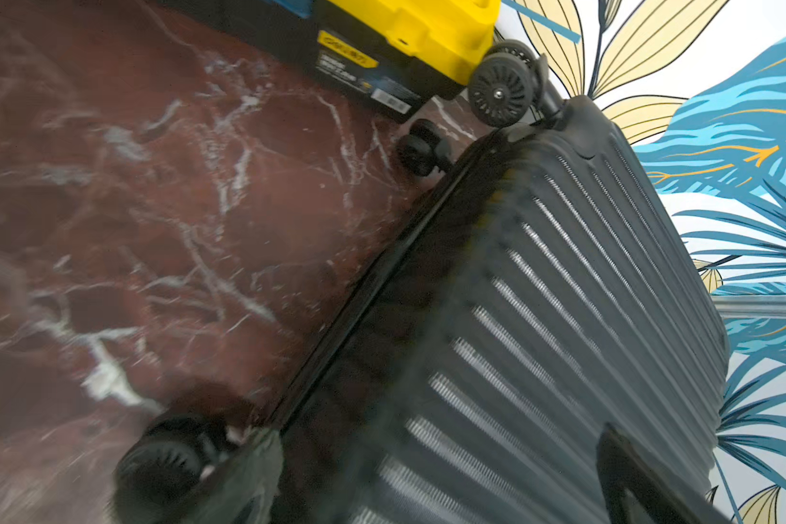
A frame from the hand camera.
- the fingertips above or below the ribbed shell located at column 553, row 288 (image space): Below.
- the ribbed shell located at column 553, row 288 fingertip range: 13.3 centimetres.
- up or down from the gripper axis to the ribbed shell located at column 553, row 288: Down.
